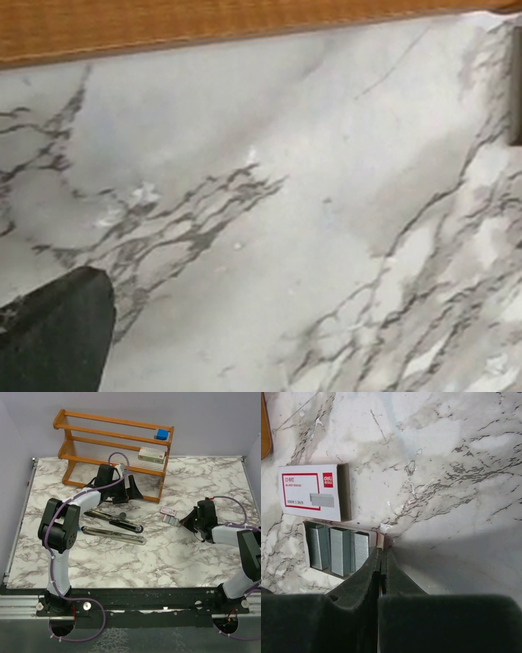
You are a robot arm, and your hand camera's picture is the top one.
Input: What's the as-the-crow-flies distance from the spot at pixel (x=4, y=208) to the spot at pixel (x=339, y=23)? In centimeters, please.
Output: approximately 8.4 centimeters
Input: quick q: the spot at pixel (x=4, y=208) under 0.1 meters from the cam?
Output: no
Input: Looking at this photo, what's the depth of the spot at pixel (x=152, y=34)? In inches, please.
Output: approximately 6.4 inches
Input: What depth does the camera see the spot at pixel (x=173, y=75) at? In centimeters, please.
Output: approximately 19.6 centimeters
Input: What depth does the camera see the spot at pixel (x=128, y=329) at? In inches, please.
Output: approximately 7.8 inches
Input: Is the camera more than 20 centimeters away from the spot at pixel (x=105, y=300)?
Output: no
